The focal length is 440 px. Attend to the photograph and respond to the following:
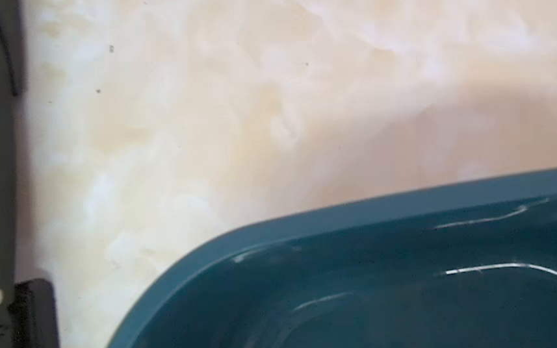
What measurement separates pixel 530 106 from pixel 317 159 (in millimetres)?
83

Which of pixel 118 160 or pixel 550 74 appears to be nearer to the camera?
pixel 550 74

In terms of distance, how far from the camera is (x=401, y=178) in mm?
159

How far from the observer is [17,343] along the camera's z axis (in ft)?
0.556

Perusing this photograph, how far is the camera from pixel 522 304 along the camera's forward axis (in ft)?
0.446

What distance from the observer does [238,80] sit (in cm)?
18.5

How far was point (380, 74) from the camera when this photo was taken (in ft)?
0.557

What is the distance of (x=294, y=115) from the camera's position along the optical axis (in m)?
0.176

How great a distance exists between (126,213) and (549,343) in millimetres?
163

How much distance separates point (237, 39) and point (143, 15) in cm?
4.3

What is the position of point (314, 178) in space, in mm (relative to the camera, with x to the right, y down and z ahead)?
(15, 2, 168)

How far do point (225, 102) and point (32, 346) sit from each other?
0.110 m

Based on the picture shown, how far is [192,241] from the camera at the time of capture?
176 millimetres

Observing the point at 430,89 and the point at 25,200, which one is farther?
the point at 25,200

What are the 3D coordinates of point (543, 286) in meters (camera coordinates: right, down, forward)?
(0.091, 0.036, 0.135)

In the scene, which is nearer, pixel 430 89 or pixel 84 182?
pixel 430 89

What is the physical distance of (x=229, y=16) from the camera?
0.192m
